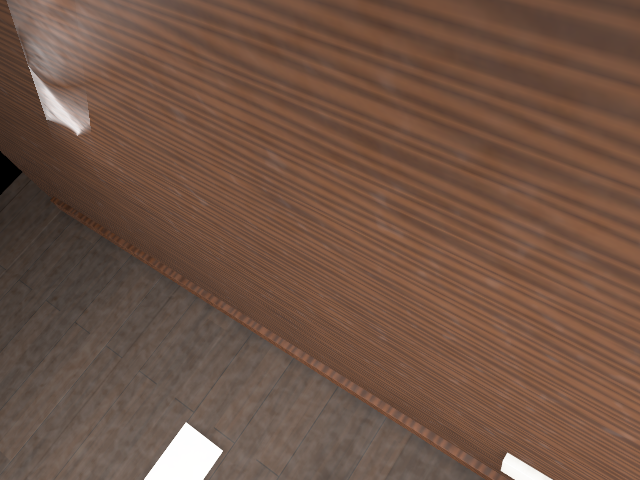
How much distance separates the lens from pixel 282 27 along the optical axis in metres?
0.696

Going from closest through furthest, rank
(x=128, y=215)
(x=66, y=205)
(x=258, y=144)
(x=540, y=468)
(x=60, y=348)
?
(x=258, y=144), (x=540, y=468), (x=128, y=215), (x=60, y=348), (x=66, y=205)

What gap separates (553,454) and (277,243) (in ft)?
2.847

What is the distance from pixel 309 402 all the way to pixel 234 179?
1525mm

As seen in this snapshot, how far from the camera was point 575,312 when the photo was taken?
83.5 cm

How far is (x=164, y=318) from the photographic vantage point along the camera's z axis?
113.74 inches

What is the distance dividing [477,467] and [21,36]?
1958 mm

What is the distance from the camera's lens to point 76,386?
2809 mm

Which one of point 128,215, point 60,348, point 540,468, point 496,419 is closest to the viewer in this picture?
point 496,419

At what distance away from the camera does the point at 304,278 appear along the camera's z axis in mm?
1555

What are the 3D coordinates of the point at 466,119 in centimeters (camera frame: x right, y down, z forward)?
(15.4, -12.7, 63.3)

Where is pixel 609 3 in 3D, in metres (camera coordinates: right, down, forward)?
(0.207, -0.169, 0.430)

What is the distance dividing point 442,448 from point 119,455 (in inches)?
54.16

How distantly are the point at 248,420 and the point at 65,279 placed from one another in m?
1.306

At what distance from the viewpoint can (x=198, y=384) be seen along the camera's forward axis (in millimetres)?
2680

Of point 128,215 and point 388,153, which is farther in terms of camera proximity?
point 128,215

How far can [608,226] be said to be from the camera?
2.090 ft

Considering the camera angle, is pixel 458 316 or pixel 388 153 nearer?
pixel 388 153

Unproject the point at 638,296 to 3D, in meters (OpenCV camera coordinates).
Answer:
(0.376, 0.067, 0.710)

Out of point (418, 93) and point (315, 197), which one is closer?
point (418, 93)

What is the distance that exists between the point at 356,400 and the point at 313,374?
221mm

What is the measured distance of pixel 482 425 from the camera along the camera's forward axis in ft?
5.592

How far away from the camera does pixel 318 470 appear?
2.386 meters
